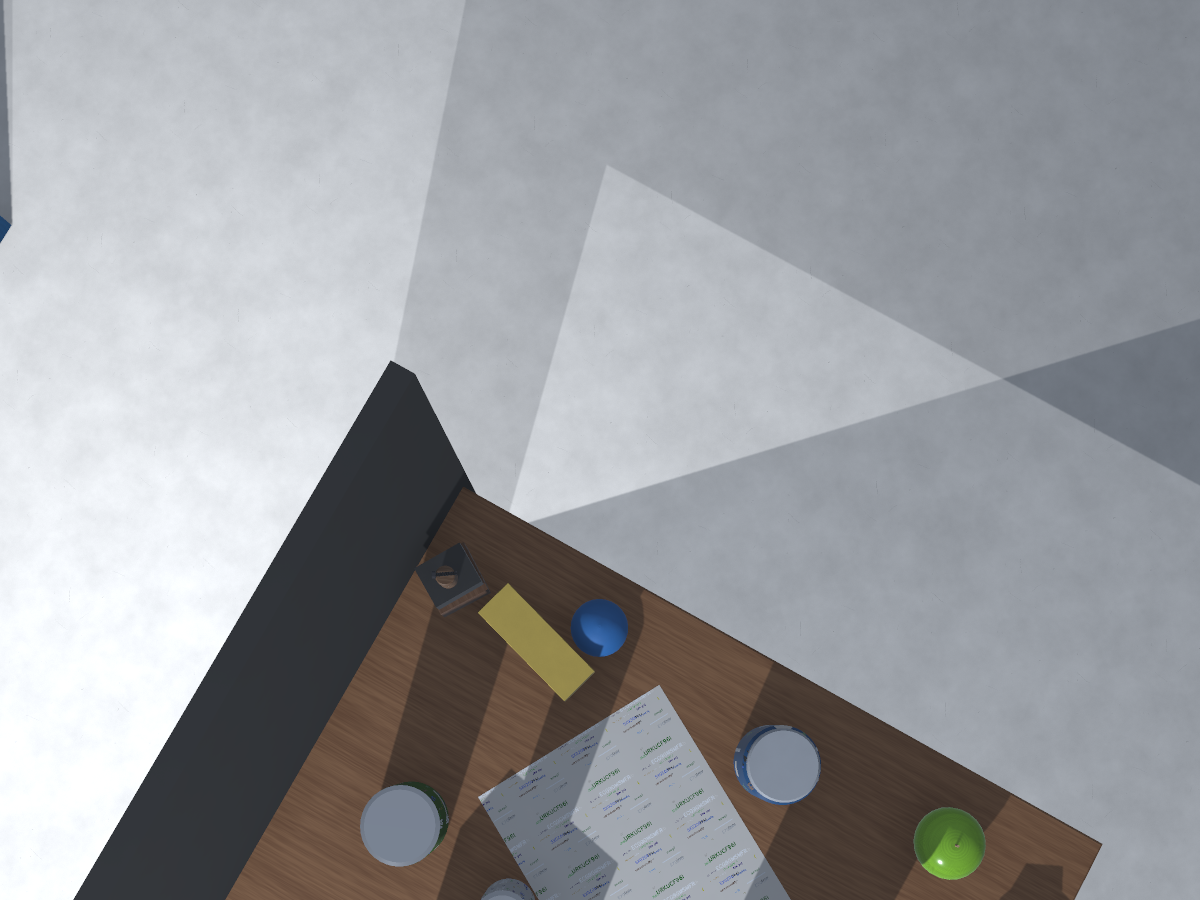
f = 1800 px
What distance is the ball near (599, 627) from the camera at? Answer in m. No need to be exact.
1.7m
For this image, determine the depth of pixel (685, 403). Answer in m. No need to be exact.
2.5m
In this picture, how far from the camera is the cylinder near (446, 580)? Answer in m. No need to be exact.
1.7m
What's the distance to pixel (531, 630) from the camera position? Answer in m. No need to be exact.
1.7m
